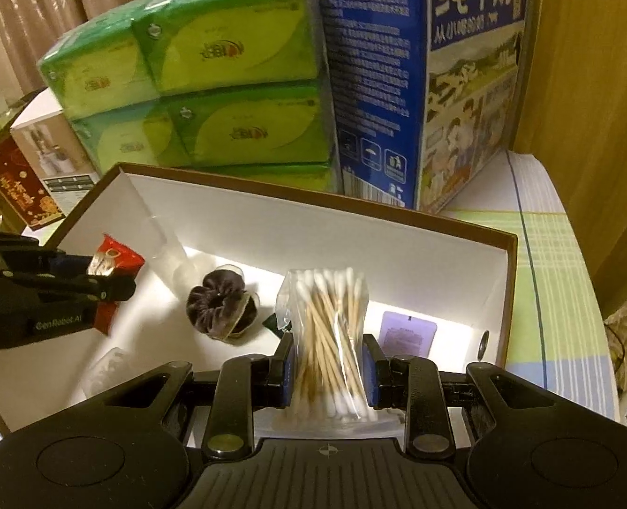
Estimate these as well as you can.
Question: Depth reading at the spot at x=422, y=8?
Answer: 6.3 inches

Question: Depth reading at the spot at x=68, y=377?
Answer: 10.3 inches

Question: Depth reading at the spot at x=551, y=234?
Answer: 11.9 inches

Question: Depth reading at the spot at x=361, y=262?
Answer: 9.8 inches

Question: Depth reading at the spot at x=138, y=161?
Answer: 12.4 inches

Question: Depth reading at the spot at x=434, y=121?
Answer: 9.3 inches

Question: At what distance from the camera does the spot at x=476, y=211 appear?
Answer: 13.3 inches

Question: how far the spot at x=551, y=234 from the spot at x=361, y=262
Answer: 8.7 inches

